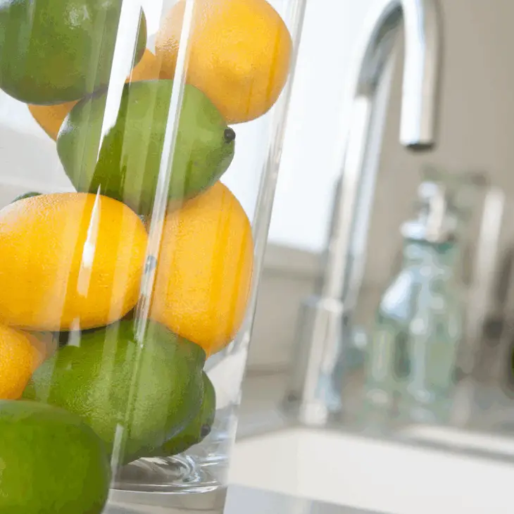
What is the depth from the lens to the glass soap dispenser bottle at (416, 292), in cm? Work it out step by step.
Edges: (437, 182), (404, 418)
True size across the line of sight: about 29.6 cm
Size in the image = sqrt((437 - 404)^2 + (418 - 182)^2) = 238 px
Focal length: about 1370 px
Distance = focal length * true size / size in the image = 1370 * 29.6 / 238 = 170.4 cm
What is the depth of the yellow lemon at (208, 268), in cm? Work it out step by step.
Edges: (219, 182), (194, 343)
True size across the line of sight: about 6.5 cm
Size in the image = sqrt((219 - 194)^2 + (343 - 182)^2) = 163 px
Distance = focal length * true size / size in the image = 1370 * 6.5 / 163 = 54.6 cm
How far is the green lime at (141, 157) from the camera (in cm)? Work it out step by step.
Edges: (56, 148), (234, 148)
True size across the line of sight: about 6.8 cm
Size in the image = 234 - 56 = 178 px
Distance = focal length * true size / size in the image = 1370 * 6.8 / 178 = 52.3 cm
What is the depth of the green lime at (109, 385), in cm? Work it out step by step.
Edges: (63, 345), (188, 426)
True size across the line of sight: about 5.6 cm
Size in the image = sqrt((188 - 63)^2 + (426 - 345)^2) = 149 px
Distance = focal length * true size / size in the image = 1370 * 5.6 / 149 = 51.5 cm
